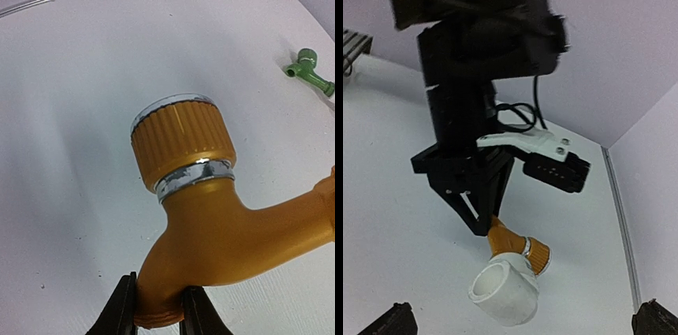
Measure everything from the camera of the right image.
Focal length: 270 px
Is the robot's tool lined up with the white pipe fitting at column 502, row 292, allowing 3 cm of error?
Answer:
Nope.
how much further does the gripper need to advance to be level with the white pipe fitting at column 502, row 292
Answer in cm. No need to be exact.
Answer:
Along where the gripper points, the separation between its tips and the white pipe fitting at column 502, row 292 is 6 cm.
